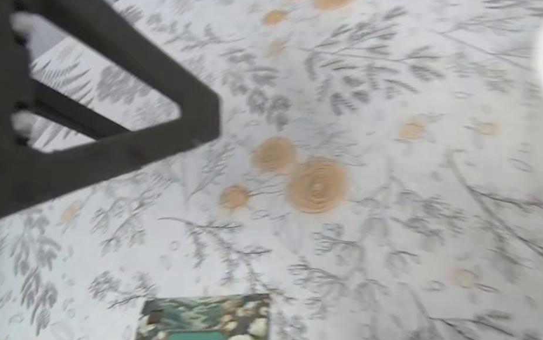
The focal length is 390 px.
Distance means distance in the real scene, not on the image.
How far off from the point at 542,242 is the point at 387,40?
0.17 meters

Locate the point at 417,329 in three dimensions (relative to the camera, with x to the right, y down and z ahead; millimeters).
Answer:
(70, 72, 183)

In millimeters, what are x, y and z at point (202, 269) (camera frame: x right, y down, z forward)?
(-43, 58, 237)

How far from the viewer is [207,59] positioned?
0.36m

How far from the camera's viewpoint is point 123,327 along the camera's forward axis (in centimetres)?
23.0

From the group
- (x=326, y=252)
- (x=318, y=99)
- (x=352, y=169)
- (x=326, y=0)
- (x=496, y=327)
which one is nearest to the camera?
(x=496, y=327)

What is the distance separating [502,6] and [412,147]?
126 mm

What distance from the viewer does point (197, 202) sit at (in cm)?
26.8

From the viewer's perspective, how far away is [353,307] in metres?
0.20

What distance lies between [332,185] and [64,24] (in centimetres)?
17.0

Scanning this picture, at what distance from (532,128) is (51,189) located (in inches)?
9.49

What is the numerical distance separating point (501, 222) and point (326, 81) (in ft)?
0.49

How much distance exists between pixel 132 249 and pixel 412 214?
17.9cm

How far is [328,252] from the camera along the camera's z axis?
22.0 centimetres

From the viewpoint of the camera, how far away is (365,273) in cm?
20.6

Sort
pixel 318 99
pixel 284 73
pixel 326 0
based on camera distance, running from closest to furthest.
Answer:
pixel 318 99, pixel 284 73, pixel 326 0

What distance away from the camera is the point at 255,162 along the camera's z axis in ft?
0.89

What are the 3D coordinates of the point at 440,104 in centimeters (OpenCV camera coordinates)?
(10.6, -3.7, 25.5)

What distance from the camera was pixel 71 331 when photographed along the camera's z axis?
23.9 centimetres

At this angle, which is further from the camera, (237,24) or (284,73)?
(237,24)

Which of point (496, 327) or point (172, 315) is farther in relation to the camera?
point (172, 315)

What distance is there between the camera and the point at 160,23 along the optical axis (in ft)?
1.35

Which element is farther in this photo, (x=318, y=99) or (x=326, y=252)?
(x=318, y=99)
